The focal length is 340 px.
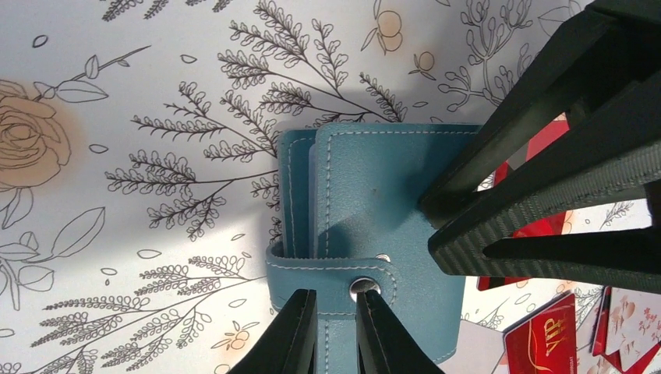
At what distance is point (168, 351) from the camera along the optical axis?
0.12m

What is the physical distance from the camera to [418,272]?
0.13 metres

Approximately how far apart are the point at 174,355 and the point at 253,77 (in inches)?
4.16

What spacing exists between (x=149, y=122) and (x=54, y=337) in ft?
0.26

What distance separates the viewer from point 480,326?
18.2 cm

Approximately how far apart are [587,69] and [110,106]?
0.14 meters

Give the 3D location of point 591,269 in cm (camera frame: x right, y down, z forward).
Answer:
(7.4, 2.4, 9.5)

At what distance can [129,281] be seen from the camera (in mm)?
112

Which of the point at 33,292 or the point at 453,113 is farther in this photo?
the point at 453,113

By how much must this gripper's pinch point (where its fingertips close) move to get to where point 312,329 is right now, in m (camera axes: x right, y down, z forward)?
(-0.007, 0.003, -0.006)

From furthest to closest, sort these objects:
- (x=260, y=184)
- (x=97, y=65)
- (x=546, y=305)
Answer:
1. (x=546, y=305)
2. (x=260, y=184)
3. (x=97, y=65)

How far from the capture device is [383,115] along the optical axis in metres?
0.13

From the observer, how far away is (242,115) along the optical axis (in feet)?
0.36

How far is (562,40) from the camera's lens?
0.334 feet

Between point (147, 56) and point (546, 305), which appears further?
point (546, 305)

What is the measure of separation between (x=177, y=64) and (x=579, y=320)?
26.5 centimetres

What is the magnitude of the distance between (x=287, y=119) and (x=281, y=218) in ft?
0.12

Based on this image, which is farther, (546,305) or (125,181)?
(546,305)

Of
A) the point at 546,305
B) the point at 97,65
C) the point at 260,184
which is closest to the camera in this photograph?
the point at 97,65

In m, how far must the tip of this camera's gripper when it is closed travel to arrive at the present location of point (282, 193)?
0.04

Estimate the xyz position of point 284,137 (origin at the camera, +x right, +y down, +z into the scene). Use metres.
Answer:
(-0.016, -0.016, 0.112)

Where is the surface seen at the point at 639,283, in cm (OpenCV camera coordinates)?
(8.4, 2.6, 9.1)

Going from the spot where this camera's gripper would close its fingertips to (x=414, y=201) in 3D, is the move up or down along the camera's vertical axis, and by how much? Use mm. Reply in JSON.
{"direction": "up", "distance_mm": 29}

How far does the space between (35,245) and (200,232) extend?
47 mm

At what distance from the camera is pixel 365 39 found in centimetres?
11.7

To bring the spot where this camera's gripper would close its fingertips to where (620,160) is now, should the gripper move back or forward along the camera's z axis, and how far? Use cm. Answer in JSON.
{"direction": "back", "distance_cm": 2.6}

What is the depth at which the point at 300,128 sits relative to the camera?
11.6cm
